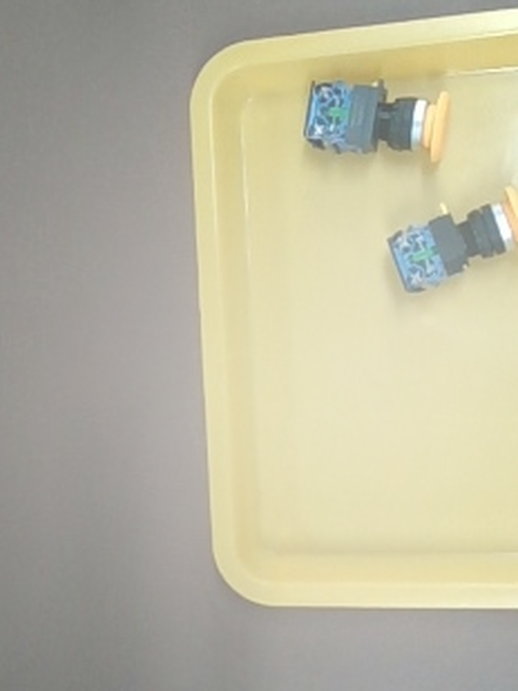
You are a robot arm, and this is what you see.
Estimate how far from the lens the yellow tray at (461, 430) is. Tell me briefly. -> It's 0.517 m away.
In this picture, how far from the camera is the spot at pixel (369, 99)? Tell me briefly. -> Roughly 0.497 m.
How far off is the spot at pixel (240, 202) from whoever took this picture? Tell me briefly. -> It's roughly 0.541 m from the lens.
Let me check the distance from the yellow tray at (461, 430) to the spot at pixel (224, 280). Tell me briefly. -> The distance is about 0.169 m.
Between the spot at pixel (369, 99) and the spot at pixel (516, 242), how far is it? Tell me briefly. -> About 0.116 m, straight-line.
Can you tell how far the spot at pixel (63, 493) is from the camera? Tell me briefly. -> Approximately 0.561 m.
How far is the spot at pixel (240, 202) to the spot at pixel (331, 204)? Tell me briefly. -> My estimate is 0.057 m.
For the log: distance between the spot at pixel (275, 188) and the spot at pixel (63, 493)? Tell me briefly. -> Roughly 0.238 m in a straight line.
